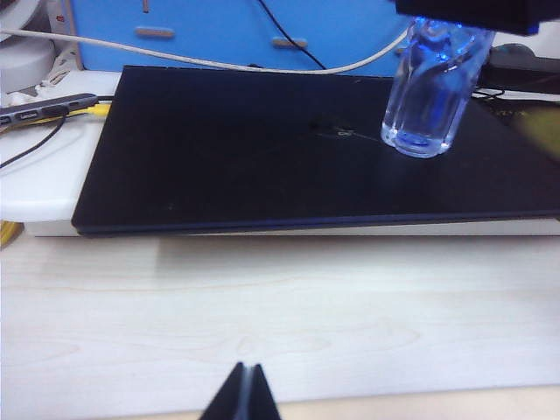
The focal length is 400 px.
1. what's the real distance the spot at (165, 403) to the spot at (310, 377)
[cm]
7.8 cm or so.
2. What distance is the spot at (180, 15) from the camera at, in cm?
Maybe 43.0 cm.
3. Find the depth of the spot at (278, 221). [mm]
Somewhere near 225 mm.
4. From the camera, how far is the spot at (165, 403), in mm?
205 mm from the camera.
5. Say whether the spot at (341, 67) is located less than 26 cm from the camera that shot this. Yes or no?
no
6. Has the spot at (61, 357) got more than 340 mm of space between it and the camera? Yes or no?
no
